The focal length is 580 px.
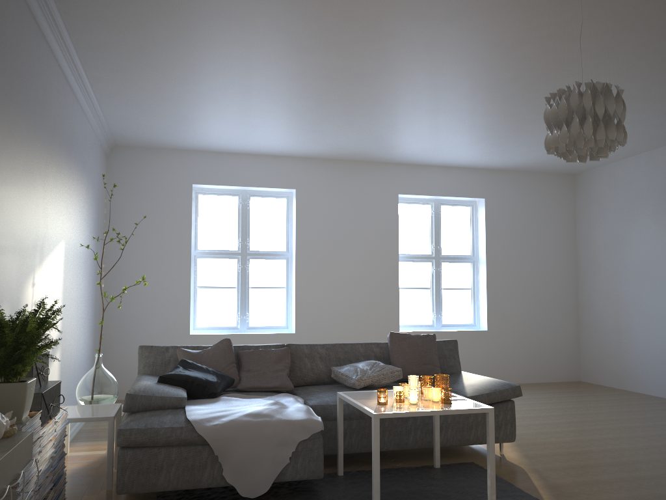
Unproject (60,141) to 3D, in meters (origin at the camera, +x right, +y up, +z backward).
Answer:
(-1.91, 0.82, -4.04)

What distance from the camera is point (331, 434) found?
144 inches

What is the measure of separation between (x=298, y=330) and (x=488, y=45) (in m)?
3.96

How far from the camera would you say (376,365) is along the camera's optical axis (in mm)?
4264

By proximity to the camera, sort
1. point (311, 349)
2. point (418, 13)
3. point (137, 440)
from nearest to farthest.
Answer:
point (137, 440) < point (418, 13) < point (311, 349)

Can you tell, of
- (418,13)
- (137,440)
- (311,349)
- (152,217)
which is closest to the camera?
(137,440)

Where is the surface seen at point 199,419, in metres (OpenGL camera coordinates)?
(-0.72, -0.86, -3.09)

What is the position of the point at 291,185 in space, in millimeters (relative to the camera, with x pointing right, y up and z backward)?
(-502, 875, -6896)

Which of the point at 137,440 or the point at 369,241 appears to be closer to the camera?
the point at 137,440

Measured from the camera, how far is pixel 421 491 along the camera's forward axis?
324 centimetres

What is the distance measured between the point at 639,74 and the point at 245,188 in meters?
4.21

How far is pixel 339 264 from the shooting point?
22.9 feet

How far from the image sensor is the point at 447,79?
448cm

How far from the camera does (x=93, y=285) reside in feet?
18.6

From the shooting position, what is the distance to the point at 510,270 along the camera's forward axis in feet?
24.8

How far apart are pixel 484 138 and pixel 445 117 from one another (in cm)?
91

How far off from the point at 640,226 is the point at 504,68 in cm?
354

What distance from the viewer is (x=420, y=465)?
3.77 meters

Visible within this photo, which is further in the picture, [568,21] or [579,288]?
[579,288]

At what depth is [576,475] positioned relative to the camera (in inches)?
140

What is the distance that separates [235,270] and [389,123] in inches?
103

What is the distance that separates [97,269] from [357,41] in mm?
3653

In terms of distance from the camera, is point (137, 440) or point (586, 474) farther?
point (586, 474)
